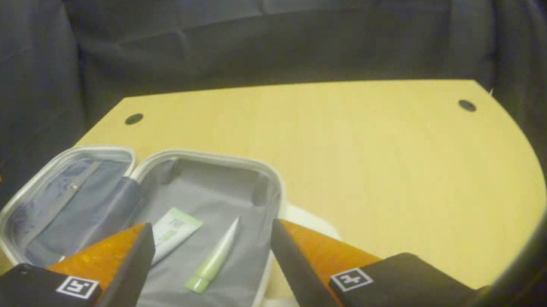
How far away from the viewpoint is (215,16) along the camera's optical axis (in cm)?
61.1

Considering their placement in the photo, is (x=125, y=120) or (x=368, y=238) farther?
(x=125, y=120)

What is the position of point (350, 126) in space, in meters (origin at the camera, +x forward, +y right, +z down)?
(0.452, 0.153, -0.053)

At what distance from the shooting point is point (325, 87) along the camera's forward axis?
1.892 feet

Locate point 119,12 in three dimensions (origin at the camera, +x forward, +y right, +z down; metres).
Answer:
(0.586, -0.523, -0.574)

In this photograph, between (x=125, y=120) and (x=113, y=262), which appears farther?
(x=125, y=120)

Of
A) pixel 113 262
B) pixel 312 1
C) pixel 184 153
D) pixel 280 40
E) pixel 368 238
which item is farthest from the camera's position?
pixel 280 40

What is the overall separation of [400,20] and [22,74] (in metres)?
1.41

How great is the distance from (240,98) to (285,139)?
213 millimetres

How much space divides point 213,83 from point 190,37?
7.70 inches

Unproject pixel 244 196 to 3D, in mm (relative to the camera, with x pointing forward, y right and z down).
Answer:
(349, -40, 73)

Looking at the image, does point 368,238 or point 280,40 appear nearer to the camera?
point 368,238

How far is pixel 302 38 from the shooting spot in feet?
2.10

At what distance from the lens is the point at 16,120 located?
55.7 centimetres

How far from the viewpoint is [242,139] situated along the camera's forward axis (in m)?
0.46

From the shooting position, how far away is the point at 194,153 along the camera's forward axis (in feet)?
1.15

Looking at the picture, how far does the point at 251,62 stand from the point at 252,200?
54.4 centimetres

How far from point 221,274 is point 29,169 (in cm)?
112.4

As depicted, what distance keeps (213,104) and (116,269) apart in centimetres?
53.6

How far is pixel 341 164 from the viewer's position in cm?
38.4

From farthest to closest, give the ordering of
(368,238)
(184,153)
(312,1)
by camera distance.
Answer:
(312,1) > (184,153) > (368,238)

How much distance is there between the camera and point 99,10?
1.858 feet

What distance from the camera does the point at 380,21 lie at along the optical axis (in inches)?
22.45
